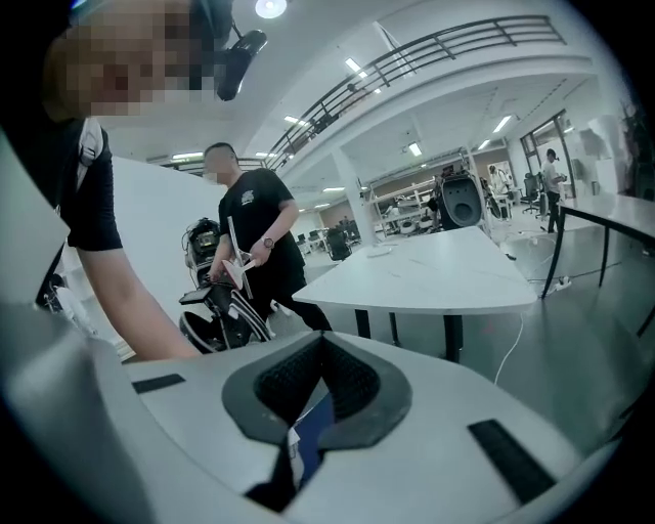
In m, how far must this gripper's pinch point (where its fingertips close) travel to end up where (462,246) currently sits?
0.646

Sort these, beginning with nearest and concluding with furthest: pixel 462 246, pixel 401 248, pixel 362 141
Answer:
pixel 462 246 → pixel 401 248 → pixel 362 141

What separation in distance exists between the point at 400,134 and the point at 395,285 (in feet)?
12.952

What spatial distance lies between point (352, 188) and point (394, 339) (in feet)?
8.573

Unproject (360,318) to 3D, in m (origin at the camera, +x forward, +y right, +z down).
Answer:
(0.635, 0.149, 0.264)

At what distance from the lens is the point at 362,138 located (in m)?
2.512

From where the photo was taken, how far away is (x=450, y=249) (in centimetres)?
49.1

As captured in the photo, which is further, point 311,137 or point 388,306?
point 311,137

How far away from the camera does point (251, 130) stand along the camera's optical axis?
157.89 inches

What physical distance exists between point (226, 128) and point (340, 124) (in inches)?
188.89

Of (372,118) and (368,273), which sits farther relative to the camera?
(372,118)

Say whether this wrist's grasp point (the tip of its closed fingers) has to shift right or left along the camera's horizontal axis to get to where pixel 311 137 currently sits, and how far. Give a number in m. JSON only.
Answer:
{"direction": "left", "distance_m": 0.339}

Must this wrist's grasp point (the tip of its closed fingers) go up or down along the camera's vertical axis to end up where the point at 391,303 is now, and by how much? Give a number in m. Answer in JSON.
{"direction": "down", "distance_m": 0.052}

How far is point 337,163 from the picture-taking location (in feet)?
9.065

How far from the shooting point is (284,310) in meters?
2.100

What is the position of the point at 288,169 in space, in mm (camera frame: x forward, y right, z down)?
(3487, -951, -2204)

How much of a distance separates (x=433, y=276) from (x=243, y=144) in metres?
6.805

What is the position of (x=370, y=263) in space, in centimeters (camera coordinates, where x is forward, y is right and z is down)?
(67.4, 19.9, 2.5)

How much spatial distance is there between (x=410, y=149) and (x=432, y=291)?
179.72 inches

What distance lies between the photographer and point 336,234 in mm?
4171

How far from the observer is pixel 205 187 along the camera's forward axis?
1776 mm

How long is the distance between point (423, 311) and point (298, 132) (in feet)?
15.022

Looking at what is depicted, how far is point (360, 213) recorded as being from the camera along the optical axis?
113.72 inches

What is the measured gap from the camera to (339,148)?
2616mm

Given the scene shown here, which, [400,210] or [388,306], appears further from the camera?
[400,210]

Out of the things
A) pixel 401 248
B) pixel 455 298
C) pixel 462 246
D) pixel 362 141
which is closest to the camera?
pixel 455 298

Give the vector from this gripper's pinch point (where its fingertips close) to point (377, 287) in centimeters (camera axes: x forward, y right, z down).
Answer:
(32.9, 15.5, 3.2)
